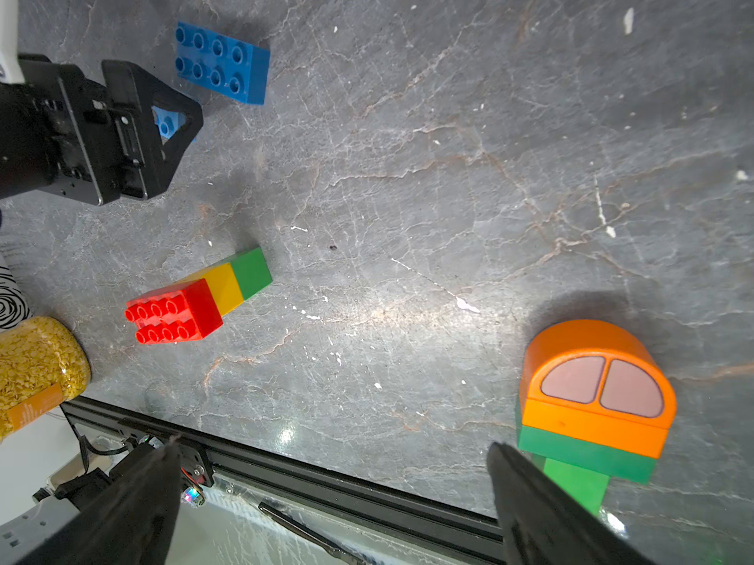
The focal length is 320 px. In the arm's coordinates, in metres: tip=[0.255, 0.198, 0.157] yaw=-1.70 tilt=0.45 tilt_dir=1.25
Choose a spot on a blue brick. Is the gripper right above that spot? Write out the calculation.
Blue brick: pixel (217, 61)
Where the gripper would land: (431, 282)
Error right in the image ~ -0.148 m
Error up in the image ~ 0.131 m
Image right, in the arm's axes = (cos(yaw), sin(yaw)) = (cos(-1.70), sin(-1.70)) = (-0.129, -0.992)
Image up, in the arm's axes = (-sin(yaw), cos(yaw)) = (0.992, -0.129)
Move = error right * image right + error up * image up = -0.148 * (-0.129, -0.992) + 0.131 * (0.992, -0.129) = (0.149, 0.130) m
Target = tip + move = (0.255, 0.198) + (0.149, 0.130) = (0.404, 0.328) m
Length of the move = sqrt(0.149**2 + 0.130**2) = 0.198 m
Lined up (within 0.02 m)? 0.198 >= 0.02, so no
